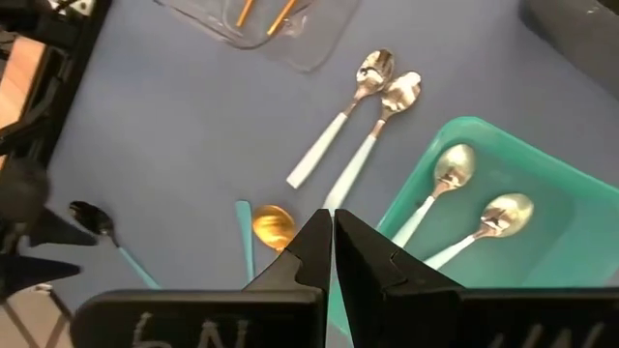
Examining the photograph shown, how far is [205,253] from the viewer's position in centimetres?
37.3

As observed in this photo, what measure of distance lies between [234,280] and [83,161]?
300mm

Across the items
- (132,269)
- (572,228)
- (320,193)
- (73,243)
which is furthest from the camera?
(132,269)

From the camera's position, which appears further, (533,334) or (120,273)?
(120,273)

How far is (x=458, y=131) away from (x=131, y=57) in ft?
1.357

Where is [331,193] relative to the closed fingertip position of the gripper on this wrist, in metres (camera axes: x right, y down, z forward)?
(0.012, 0.003, 0.194)

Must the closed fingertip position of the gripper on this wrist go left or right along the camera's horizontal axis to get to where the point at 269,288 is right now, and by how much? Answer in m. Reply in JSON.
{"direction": "left", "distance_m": 0.017}

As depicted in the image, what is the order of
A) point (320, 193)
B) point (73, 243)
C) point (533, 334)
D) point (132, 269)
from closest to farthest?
point (533, 334) → point (320, 193) → point (73, 243) → point (132, 269)

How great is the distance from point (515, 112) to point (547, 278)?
134 millimetres

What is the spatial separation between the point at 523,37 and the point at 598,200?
13.8 centimetres

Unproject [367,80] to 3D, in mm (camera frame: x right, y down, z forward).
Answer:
(55, -84, 291)

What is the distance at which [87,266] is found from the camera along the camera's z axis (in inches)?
18.02

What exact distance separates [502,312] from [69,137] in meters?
0.585

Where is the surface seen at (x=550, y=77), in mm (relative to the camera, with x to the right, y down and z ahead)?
(191, -73, 244)

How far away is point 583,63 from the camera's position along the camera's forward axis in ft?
0.762

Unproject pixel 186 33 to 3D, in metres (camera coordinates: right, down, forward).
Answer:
(-0.148, -0.169, 0.383)

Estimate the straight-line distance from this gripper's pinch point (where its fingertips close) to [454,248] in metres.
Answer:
0.199

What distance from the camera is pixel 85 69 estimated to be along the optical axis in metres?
0.455

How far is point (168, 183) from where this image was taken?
0.395 meters

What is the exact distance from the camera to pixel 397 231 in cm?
28.6

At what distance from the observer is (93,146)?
1.479 ft

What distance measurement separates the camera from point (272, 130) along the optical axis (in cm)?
33.8

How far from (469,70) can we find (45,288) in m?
0.657

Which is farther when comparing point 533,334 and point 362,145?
point 362,145

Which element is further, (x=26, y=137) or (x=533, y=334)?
(x=26, y=137)

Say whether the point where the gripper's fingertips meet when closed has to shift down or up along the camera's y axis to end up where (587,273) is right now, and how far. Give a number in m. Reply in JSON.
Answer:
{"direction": "down", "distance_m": 0.058}

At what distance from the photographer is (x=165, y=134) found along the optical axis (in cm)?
39.6
